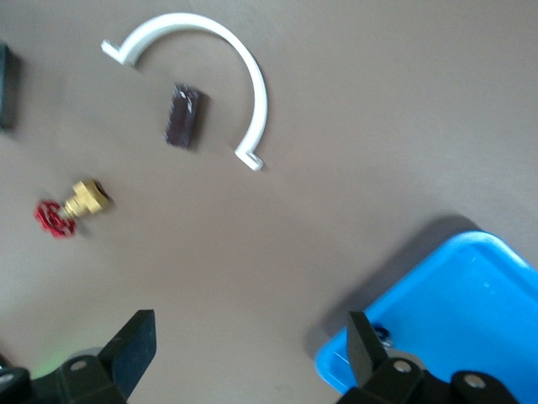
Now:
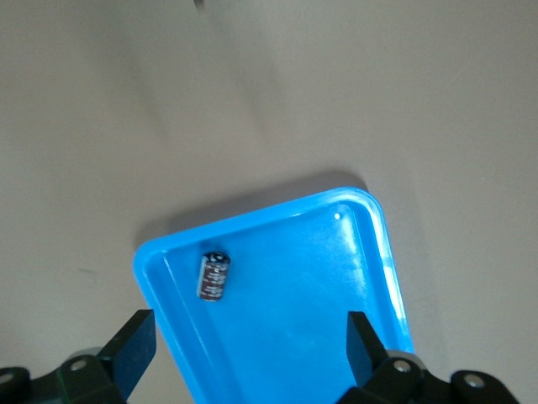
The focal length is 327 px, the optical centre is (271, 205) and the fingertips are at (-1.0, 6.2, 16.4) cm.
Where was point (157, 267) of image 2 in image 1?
[337, 364]
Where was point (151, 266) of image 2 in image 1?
[333, 367]
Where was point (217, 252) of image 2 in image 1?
[377, 331]
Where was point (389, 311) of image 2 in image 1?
out of view
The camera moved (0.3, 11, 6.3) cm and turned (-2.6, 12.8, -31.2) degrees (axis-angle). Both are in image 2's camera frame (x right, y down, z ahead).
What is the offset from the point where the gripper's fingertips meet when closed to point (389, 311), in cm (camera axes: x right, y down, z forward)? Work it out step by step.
Match in image 1: out of view, so can't triangulate
Depth ≈ 34.2 cm
Right of the camera = (x − centre x) × depth / focal length = (389 − 271) × 34.2 / 327 = 12.3 cm
Down from the camera = (y − centre y) × depth / focal length = (311 − 205) × 34.2 / 327 = 11.1 cm
From the fingertips = (right, down, depth) − fingertips = (12.3, 11.1, 34.2) − (-1.0, 6.2, 16.4) = (13.3, 4.9, 17.8) cm
Between the fingers? no
